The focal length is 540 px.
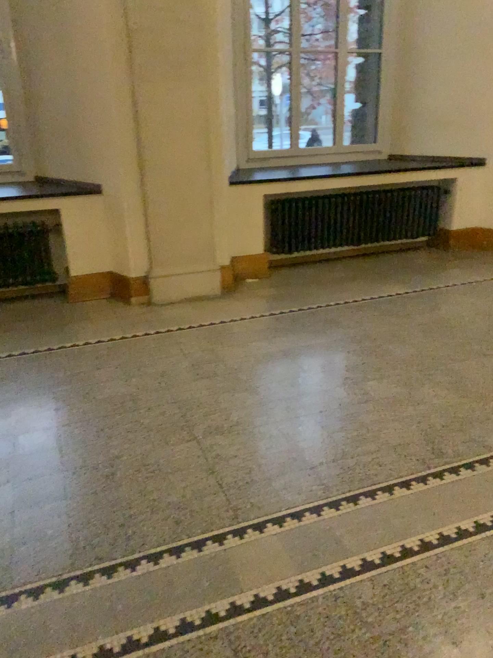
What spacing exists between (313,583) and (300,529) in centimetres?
25

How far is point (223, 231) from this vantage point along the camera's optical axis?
4.76 meters

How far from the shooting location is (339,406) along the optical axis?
9.28 feet

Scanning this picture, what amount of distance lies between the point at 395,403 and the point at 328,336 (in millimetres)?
934

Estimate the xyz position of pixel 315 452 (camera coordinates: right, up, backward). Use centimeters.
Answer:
(32, -59, -246)

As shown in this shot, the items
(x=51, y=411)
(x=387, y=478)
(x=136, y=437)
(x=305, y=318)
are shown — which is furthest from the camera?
(x=305, y=318)

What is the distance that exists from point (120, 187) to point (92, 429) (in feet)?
7.28

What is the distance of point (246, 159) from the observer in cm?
496

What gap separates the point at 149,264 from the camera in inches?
173

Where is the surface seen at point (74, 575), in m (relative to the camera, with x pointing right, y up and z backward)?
(-0.57, -0.85, -1.82)

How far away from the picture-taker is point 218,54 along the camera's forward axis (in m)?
4.16

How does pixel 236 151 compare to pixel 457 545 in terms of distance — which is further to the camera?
pixel 236 151

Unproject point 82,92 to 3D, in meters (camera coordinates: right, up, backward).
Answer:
(-1.26, 1.77, -4.20)

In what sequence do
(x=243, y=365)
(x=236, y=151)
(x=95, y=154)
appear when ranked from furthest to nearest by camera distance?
1. (x=236, y=151)
2. (x=95, y=154)
3. (x=243, y=365)

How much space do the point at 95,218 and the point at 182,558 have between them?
10.5 ft

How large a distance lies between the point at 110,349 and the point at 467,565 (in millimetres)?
2499

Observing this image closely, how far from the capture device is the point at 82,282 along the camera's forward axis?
4590mm

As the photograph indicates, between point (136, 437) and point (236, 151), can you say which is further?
point (236, 151)

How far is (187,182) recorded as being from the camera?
4270 mm

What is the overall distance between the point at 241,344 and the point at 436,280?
7.23 feet

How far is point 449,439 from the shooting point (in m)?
2.53

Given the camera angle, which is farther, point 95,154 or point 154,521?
point 95,154

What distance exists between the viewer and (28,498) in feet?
7.20
